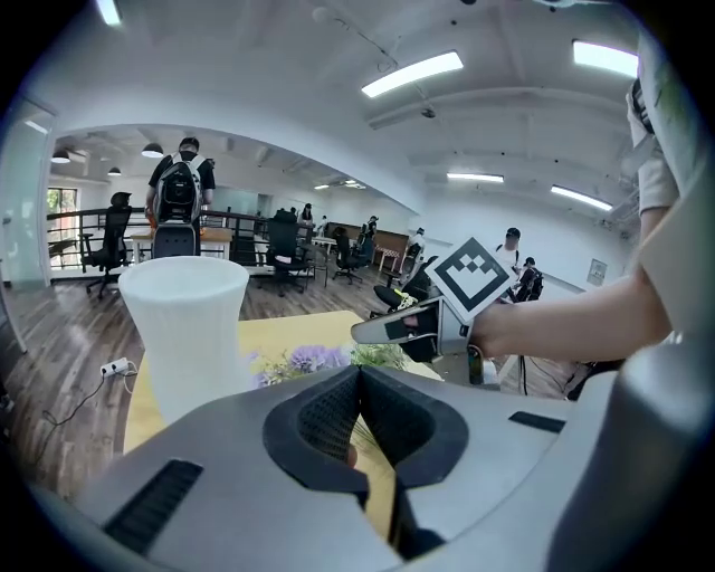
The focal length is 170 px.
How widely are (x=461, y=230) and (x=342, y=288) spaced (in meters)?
3.94

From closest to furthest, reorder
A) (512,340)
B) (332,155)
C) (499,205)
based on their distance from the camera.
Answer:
(512,340) → (332,155) → (499,205)

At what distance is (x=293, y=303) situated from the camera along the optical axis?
7.089 ft

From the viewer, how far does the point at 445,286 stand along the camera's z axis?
14.9 cm

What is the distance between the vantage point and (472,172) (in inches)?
140.16

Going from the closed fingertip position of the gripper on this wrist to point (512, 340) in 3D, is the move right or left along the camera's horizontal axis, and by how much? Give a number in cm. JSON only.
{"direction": "right", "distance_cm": 14.0}

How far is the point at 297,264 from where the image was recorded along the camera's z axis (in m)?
2.42

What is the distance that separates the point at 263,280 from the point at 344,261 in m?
1.64

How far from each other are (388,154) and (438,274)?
4.84 meters

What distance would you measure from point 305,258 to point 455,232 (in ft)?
14.30

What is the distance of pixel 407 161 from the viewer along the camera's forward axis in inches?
162.68

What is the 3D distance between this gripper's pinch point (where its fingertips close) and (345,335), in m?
0.43

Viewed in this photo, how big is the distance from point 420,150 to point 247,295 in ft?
16.10

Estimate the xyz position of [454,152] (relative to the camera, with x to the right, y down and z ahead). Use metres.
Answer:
(2.309, -3.110, 3.137)

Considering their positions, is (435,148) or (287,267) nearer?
(287,267)

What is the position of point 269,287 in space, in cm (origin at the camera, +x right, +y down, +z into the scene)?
(-133.8, 8.1, 242.6)

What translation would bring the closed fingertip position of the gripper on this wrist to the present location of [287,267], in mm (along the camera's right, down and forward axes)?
(-952, -255, 2087)

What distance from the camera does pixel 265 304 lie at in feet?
6.36

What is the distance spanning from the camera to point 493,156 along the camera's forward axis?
2.69 meters

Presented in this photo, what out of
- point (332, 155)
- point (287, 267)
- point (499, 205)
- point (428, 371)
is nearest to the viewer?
point (428, 371)

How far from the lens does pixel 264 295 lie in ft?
7.04

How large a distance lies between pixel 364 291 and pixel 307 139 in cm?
310.3

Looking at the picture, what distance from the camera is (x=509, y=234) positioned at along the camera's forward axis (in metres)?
1.83

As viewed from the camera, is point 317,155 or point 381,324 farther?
point 317,155

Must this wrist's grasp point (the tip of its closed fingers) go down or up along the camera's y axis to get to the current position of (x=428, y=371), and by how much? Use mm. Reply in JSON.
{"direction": "down", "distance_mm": 186}

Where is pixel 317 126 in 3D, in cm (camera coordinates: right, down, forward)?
(-73.9, -291.8, 246.9)

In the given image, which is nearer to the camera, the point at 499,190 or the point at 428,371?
the point at 428,371
